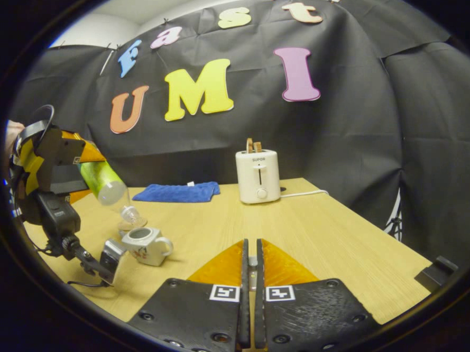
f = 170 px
The real-world width of the white toaster is close to 12 cm.
From the lens, the white toaster is about 50 cm away.
In this image, the depth of the blue cloth is roughly 64 cm.
